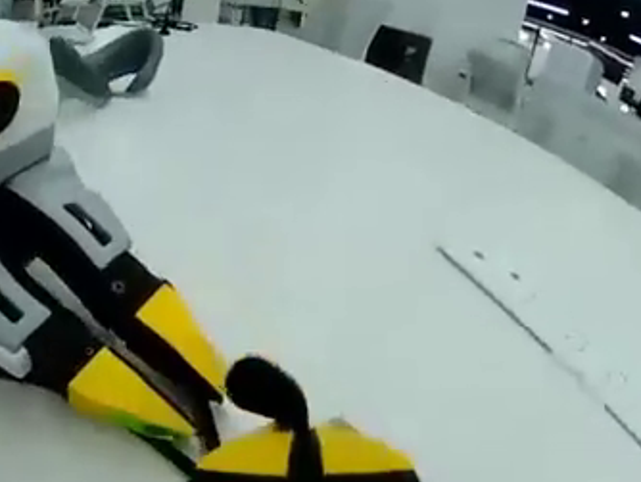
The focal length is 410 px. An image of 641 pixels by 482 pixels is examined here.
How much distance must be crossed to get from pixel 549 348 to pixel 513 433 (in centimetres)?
8.6

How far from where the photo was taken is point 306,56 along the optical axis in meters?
1.054

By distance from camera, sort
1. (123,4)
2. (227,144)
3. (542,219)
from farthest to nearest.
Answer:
(123,4) > (542,219) > (227,144)

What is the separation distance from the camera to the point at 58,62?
0.362m

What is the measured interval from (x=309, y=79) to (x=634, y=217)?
2.251ft

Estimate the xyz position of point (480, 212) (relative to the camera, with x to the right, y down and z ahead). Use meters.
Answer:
(0.165, -0.029, 0.394)

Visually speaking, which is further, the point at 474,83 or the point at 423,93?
the point at 474,83

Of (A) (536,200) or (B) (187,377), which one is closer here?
(B) (187,377)

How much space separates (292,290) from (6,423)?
17.0 centimetres

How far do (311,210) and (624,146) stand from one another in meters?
0.840

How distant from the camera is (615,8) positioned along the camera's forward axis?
3.610 m

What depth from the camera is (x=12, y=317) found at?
110 millimetres

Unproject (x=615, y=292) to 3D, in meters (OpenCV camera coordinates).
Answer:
(0.293, 0.053, 0.322)

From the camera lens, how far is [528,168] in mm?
604

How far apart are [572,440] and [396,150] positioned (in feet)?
1.299

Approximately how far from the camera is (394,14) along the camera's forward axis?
260.6 centimetres

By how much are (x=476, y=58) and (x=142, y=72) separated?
90.72 inches

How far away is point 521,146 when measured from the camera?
730 mm

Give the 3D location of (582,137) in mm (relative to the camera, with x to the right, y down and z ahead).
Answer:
(629, -241, 796)

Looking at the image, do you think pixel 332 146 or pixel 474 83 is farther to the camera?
pixel 474 83

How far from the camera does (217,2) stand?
538.9 centimetres

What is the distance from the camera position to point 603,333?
263 mm

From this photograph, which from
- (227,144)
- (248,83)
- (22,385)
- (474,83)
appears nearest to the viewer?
(22,385)
